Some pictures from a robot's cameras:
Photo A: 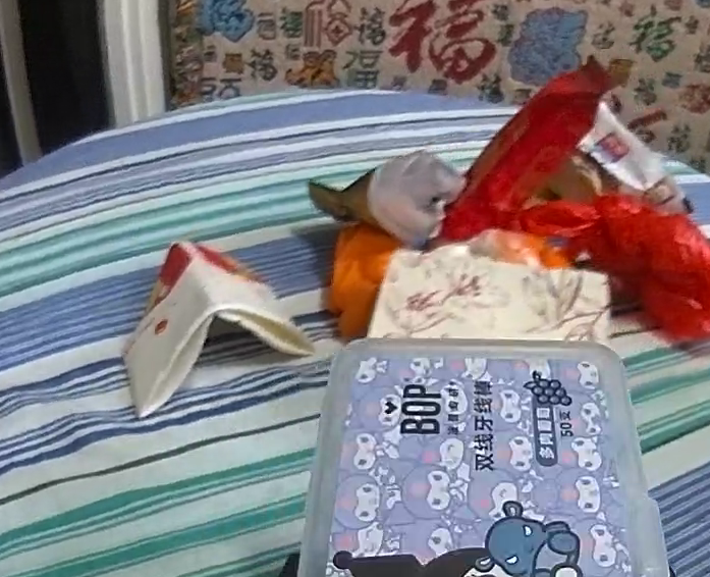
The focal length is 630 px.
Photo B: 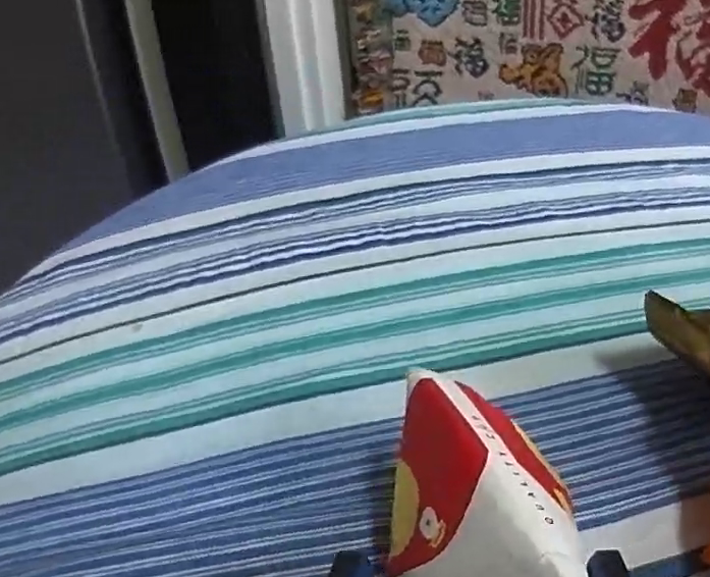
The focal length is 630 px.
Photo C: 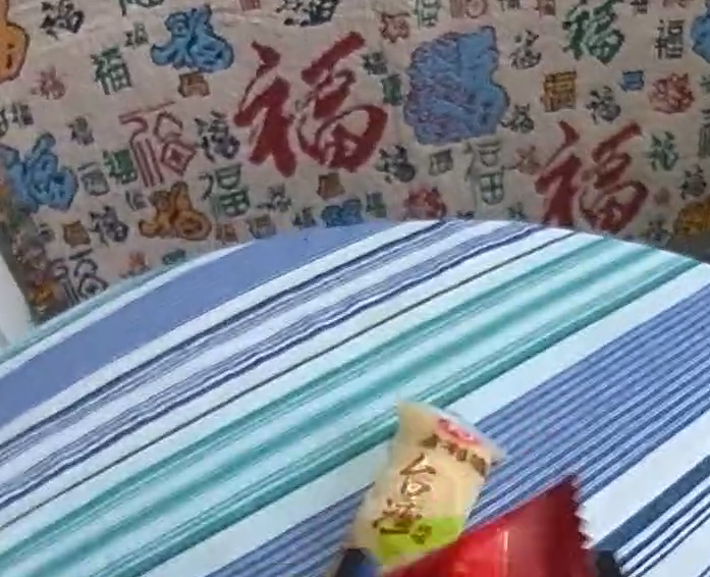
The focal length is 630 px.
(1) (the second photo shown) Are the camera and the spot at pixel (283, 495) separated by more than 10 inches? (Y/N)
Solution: N
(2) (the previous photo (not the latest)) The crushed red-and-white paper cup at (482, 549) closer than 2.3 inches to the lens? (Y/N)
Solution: N
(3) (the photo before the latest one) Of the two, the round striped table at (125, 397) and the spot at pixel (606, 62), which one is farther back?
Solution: The spot at pixel (606, 62) is the farther one.
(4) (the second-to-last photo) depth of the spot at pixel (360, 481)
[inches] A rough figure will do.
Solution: The depth is 6 inches.
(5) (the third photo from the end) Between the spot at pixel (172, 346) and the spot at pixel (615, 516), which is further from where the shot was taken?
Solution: The more distant is the spot at pixel (172, 346).
